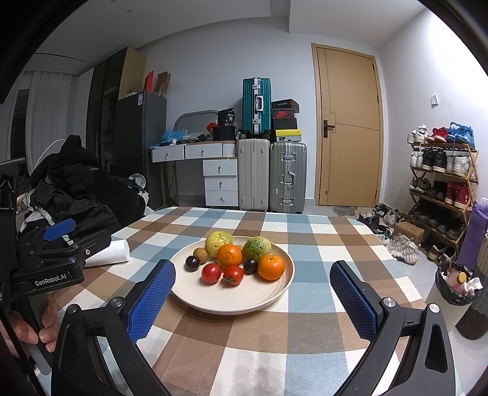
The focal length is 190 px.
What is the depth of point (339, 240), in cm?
40.2
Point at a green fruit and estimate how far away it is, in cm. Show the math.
Pixel: (258, 246)
Edges: (244, 246), (270, 250)
Size in the image = √((270 - 244)² + (250 - 246)²) = 26 px
Actual size ≈ 4.4 cm
Distance = focal length · actual size / size in the image = 190 · 4.4 / 26 = 32.2 cm
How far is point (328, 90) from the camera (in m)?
1.840
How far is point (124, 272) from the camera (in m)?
0.267
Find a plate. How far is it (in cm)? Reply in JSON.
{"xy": [255, 293], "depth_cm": 24.4}
